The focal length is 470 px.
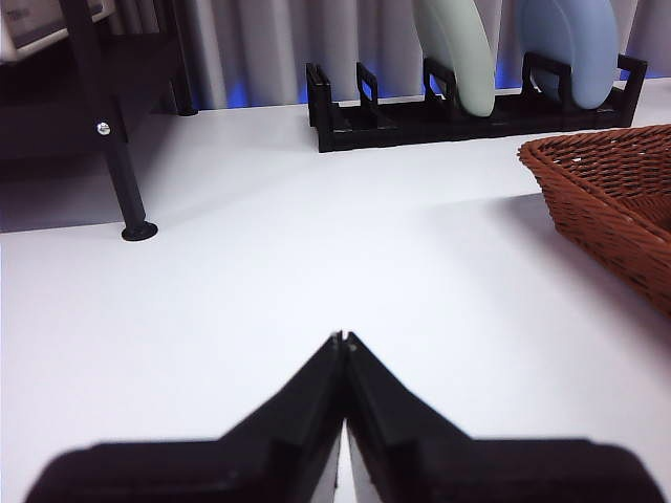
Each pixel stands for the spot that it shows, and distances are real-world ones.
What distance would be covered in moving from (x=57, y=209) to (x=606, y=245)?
1.529ft

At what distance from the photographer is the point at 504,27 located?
753 millimetres

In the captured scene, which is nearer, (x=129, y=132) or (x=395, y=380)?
(x=395, y=380)

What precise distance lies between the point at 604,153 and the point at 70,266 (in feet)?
1.421

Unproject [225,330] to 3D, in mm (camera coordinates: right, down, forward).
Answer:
(-74, 49, 300)

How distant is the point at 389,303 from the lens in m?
0.319

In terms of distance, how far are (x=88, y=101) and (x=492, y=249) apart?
31.4 cm

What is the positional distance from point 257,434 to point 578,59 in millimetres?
597

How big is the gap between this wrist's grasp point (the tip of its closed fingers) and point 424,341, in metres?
0.165

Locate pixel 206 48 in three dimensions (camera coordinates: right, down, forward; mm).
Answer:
(-200, -297, 696)

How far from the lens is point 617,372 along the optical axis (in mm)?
263

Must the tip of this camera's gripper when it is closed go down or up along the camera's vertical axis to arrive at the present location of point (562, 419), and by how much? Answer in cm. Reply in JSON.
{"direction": "down", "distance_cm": 5.7}

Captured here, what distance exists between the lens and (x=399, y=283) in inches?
13.33

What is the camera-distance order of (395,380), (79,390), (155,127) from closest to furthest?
(395,380)
(79,390)
(155,127)

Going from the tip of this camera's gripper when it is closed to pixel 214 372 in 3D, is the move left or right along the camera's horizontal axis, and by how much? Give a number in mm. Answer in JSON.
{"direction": "left", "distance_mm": 73}

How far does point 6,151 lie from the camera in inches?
13.70

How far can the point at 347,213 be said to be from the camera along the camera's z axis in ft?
1.418

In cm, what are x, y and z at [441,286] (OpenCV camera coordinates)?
(6.9, 2.4, 33.4)

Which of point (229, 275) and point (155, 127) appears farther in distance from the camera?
point (155, 127)

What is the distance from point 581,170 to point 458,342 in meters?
0.205

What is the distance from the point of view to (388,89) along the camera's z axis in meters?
0.794

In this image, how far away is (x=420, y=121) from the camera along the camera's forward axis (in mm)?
591

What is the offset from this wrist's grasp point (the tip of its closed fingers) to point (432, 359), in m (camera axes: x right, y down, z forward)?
(0.051, 0.035, 0.142)

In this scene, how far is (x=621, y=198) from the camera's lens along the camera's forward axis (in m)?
0.408

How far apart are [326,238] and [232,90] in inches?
18.42

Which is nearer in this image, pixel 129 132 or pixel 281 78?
pixel 129 132

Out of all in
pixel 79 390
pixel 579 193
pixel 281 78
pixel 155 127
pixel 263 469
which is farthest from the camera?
pixel 281 78
